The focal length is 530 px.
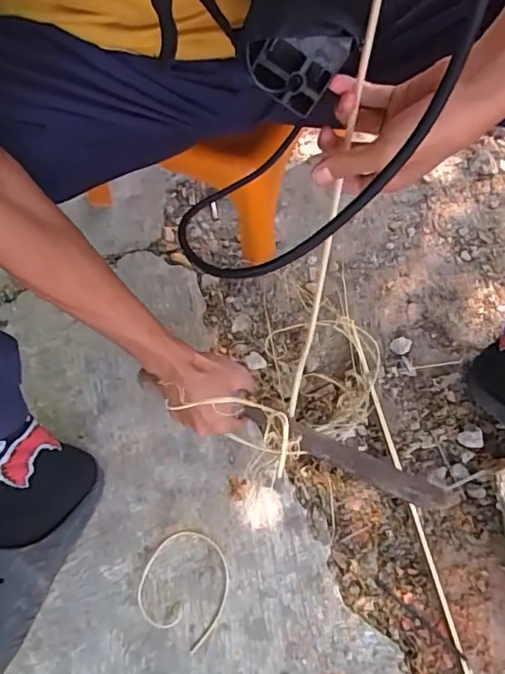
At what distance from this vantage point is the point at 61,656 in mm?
653

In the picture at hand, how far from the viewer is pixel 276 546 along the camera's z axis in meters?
0.687

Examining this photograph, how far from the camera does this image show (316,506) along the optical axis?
0.713m

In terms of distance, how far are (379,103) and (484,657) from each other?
0.643 meters

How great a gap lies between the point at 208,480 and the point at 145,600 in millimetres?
164

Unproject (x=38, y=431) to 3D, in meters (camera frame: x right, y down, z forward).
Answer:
(-0.245, 0.108, 0.612)

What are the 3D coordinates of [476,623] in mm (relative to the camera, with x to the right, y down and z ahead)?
(278, 356, 663)

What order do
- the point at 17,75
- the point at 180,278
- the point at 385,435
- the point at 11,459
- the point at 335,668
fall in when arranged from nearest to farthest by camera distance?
the point at 17,75 → the point at 11,459 → the point at 335,668 → the point at 385,435 → the point at 180,278

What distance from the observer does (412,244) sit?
85.2 centimetres

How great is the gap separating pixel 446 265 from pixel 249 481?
1.458 ft

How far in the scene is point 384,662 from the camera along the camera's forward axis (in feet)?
2.112

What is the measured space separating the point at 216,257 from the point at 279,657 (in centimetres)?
56.5

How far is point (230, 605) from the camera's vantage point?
66.6cm

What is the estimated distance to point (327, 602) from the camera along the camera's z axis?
2.188 feet

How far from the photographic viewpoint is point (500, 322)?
2.601 ft

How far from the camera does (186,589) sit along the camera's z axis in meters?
0.675

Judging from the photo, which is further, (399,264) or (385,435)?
(399,264)

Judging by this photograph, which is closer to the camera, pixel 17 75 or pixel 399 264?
pixel 17 75

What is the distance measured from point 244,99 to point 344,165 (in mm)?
184

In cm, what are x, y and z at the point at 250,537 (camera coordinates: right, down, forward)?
(-0.3, 25.9, 69.1)

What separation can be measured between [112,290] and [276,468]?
342mm

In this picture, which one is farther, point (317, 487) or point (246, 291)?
point (246, 291)

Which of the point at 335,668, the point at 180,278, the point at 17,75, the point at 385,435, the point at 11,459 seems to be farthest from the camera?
the point at 180,278
